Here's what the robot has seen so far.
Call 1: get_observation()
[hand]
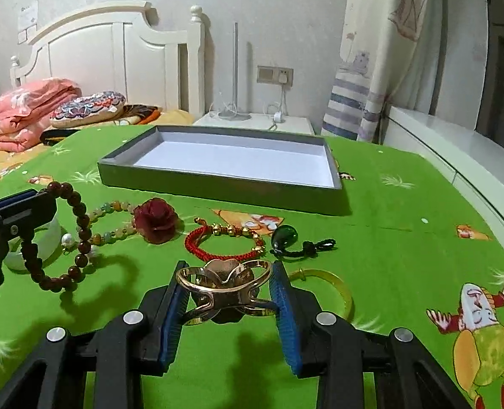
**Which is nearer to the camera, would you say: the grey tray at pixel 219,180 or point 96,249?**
point 96,249

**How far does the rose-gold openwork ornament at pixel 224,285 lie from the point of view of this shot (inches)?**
3.9

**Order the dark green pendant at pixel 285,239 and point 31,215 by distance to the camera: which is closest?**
point 31,215

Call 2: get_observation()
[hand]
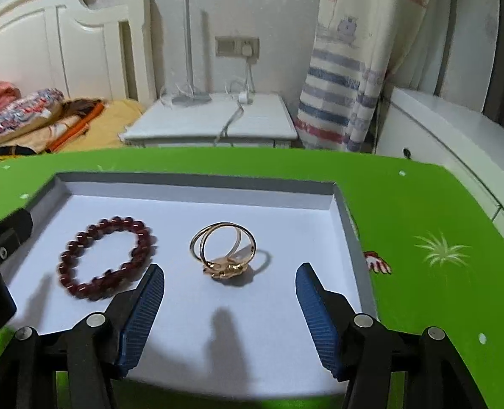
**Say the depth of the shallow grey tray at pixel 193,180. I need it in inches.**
9.0

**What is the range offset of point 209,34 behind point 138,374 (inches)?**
29.5

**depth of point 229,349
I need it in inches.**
5.5

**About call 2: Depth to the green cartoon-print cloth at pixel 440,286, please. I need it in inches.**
6.9

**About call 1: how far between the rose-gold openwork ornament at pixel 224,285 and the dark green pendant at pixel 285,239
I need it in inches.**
5.4

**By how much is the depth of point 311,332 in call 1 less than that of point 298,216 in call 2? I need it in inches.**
6.3

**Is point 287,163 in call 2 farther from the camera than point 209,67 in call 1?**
no

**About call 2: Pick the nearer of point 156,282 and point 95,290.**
point 156,282

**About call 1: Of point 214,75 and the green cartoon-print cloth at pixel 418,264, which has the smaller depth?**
green cartoon-print cloth at pixel 418,264

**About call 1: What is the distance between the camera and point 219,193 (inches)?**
11.0

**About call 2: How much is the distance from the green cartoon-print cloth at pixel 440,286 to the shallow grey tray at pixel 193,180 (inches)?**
9.5

